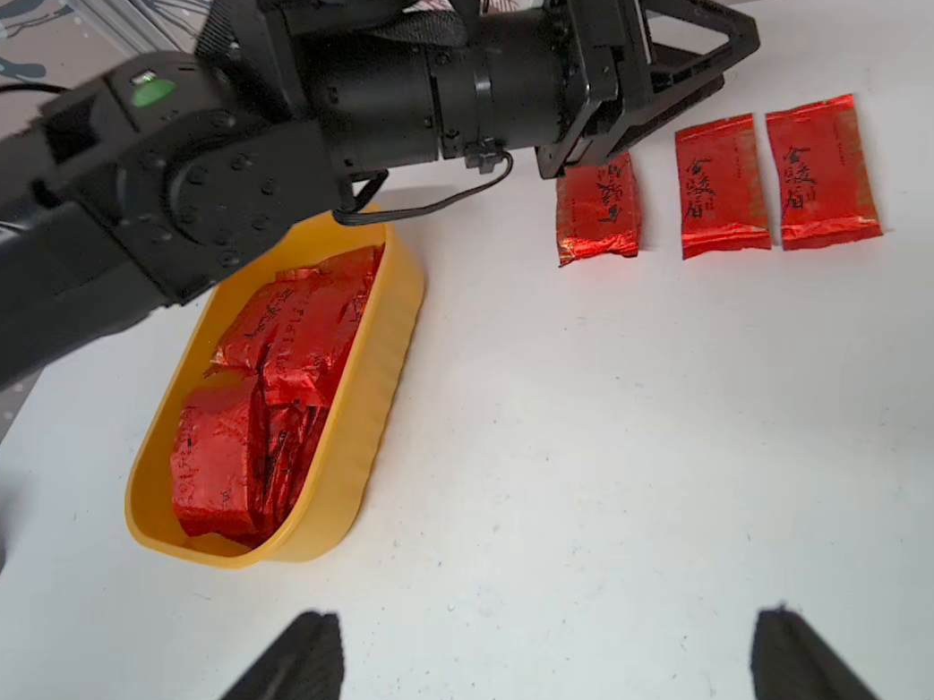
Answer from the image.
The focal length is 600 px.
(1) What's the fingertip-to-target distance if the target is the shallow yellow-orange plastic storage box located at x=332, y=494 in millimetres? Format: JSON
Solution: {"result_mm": 313}
